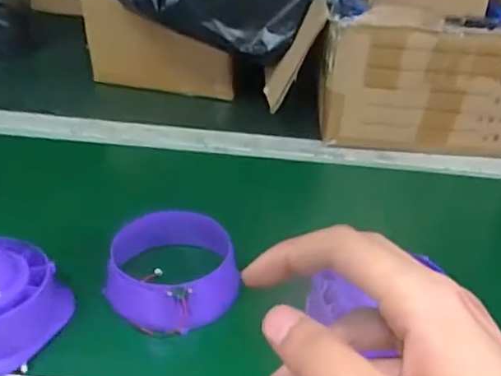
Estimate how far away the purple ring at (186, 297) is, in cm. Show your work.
Edge pixels: (106, 271), (239, 272)
Physical size: about 12.9 cm
Apparent size = sqrt((239 - 106)^2 + (272 - 271)^2) = 133 px
Focal length: about 590 px
Distance from the camera = focal length * physical size / apparent size = 590 * 12.9 / 133 = 57.2 cm
